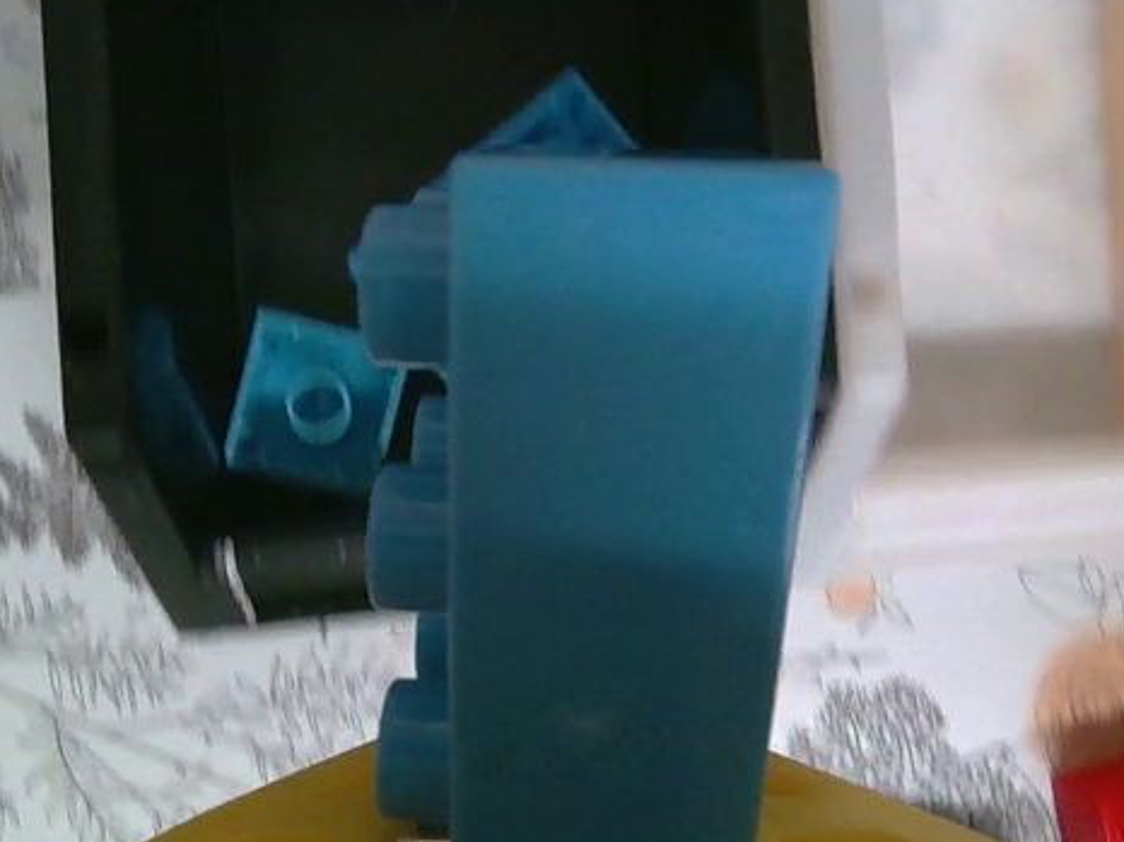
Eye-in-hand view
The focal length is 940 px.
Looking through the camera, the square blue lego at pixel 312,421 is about 7.7 in away.
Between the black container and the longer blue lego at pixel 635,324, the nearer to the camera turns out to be the longer blue lego.
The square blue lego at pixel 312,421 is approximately 1.3 in in width.
